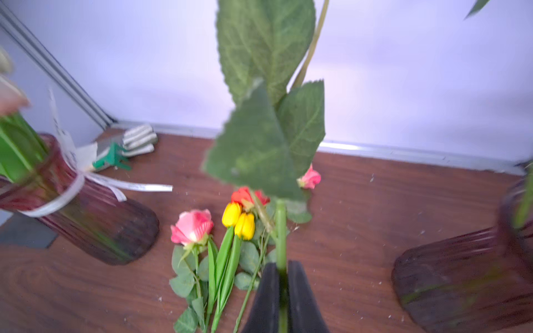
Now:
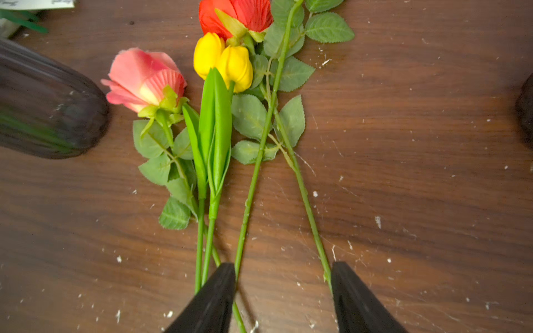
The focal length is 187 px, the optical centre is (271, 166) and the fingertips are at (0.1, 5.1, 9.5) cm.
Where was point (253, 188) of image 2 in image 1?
[243, 310]
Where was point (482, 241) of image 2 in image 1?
out of view
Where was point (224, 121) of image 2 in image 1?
[234, 261]
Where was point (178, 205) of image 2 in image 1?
[191, 315]
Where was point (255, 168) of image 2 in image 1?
[246, 295]
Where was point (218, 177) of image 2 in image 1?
[223, 299]
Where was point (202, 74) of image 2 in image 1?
[226, 226]
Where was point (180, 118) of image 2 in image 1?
[204, 248]
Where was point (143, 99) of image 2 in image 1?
[189, 239]
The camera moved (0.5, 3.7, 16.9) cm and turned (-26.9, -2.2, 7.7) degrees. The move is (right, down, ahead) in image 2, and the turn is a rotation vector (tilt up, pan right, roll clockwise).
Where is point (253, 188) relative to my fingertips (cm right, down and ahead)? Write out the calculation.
In image 1: (243, 310)
Lens distortion: small, but non-square pixels can throw off triangulation
Depth ≈ 18.7 cm
Right of the camera = (x − centre x) × depth ÷ focal length = (253 − 271) × 18.7 ÷ 187 = -1.8 cm
Down from the camera = (y − centre y) × depth ÷ focal length = (188 − 166) × 18.7 ÷ 187 = 2.2 cm
From the fingertips = (right, down, depth) − fingertips = (-1.8, 2.2, 18.7) − (0.1, 5.1, 9.5) = (-1.9, -2.9, 9.2) cm
Between the fingers? no
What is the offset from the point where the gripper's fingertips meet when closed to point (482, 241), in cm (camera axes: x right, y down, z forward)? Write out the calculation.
In image 1: out of view, so can't triangulate
Depth ≈ 15.0 cm
Right of the camera ≈ 16.9 cm
Down from the camera ≈ 5.7 cm
From the fingertips = (right, down, depth) − fingertips = (16.9, 5.7, 15.0) − (0.1, 5.1, 9.5) = (16.8, 0.6, 5.5) cm
Between the fingers? no
